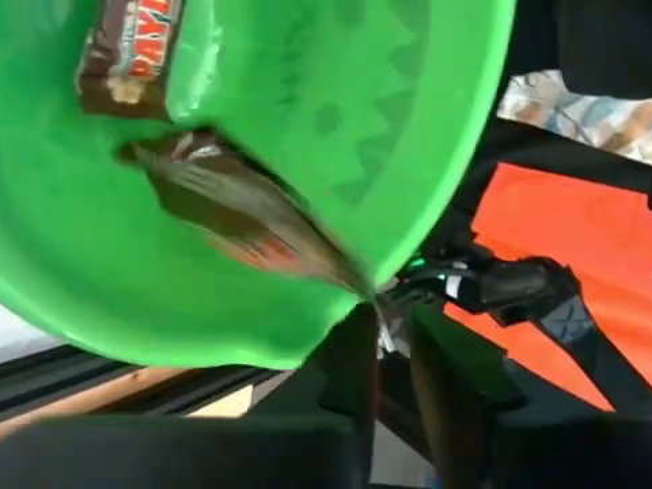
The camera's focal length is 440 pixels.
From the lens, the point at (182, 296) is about 12 cm away.
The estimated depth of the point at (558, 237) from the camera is 163 cm.
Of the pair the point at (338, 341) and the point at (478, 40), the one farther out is the point at (478, 40).
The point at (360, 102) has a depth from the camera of 19 cm.
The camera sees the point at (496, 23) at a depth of 15 cm.
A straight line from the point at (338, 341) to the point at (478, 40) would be 12 cm long.
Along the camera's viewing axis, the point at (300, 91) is 20 cm out.
